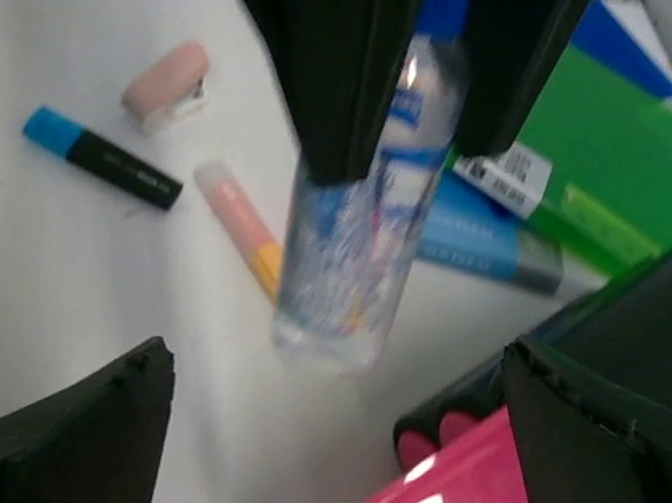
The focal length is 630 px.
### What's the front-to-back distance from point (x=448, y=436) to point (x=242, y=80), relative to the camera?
6.4 inches

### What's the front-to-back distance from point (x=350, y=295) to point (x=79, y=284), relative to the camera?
9.6 inches

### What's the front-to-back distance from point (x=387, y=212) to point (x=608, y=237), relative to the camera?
14.2 inches

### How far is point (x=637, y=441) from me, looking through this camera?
3.3 inches

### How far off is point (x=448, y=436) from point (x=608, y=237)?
9.7 inches

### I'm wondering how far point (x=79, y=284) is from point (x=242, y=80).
8.0 inches

